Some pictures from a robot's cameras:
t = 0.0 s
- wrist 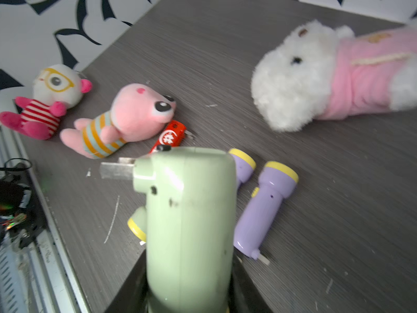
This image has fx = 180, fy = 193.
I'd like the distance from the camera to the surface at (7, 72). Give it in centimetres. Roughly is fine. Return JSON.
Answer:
{"value_cm": 44}
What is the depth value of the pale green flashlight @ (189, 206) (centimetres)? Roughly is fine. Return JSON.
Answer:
{"value_cm": 6}
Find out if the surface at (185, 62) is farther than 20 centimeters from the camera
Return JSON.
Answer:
{"value": true}
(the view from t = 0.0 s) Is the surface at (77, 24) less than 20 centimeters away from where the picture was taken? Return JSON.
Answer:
{"value": false}
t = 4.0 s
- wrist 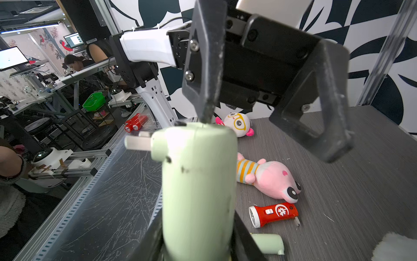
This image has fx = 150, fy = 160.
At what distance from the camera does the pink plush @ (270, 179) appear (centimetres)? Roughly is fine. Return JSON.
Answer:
{"value_cm": 40}
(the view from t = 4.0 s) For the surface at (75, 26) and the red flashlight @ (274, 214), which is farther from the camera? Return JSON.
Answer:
{"value": "surface at (75, 26)"}
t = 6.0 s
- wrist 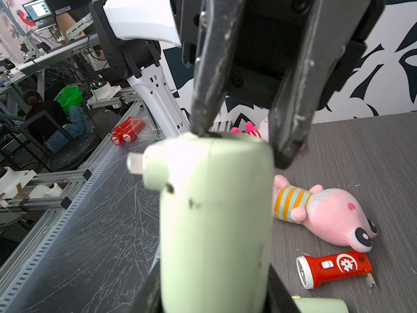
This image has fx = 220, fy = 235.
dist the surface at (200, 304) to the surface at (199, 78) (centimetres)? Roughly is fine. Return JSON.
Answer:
{"value_cm": 7}
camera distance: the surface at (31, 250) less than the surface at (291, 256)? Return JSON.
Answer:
{"value": false}
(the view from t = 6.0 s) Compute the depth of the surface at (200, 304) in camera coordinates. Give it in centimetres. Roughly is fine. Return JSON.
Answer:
{"value_cm": 7}
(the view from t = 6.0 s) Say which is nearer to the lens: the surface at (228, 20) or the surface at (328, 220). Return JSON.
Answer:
{"value": "surface at (228, 20)"}
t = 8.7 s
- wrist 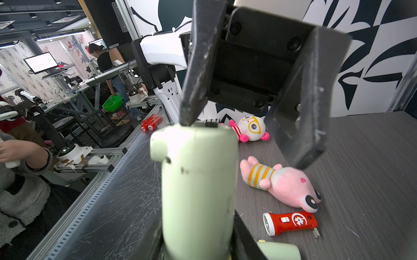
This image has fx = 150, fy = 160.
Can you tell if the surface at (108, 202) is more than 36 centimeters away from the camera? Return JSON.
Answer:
{"value": true}
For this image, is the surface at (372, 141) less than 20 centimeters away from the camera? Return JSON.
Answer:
{"value": false}
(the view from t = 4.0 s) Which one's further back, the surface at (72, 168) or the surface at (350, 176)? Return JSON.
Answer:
{"value": "surface at (72, 168)"}
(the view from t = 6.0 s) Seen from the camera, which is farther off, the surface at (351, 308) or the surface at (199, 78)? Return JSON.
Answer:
{"value": "surface at (351, 308)"}
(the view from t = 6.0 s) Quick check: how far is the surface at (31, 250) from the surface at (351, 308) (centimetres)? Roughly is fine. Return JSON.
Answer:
{"value_cm": 79}
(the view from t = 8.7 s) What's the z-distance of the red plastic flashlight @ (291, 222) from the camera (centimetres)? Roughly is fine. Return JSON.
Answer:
{"value_cm": 35}
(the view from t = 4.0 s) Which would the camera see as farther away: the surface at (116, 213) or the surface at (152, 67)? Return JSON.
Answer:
{"value": "surface at (116, 213)"}
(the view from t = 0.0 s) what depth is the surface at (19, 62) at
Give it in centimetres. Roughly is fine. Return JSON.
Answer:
{"value_cm": 44}
